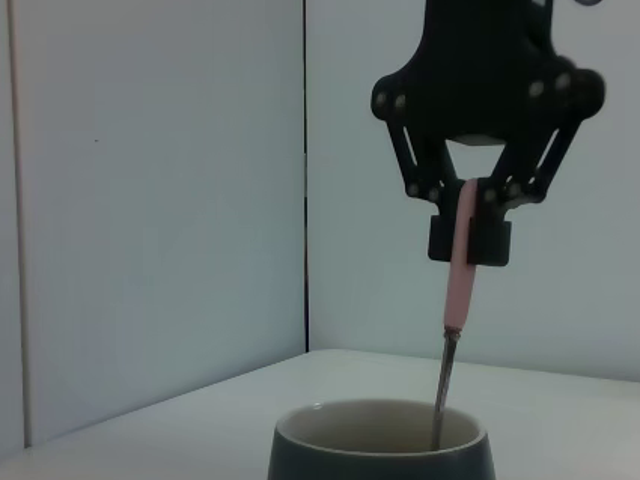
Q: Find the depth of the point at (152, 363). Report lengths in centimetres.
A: Around 75.1 cm.
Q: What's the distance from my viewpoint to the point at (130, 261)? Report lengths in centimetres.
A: 71.9 cm or so.
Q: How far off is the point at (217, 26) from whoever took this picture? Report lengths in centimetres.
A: 80.8 cm, roughly.
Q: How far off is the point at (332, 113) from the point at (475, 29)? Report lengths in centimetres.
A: Straight line: 58.7 cm.
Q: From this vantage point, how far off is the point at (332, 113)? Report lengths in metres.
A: Depth: 0.946 m.
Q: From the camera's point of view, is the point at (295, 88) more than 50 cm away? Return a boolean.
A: true
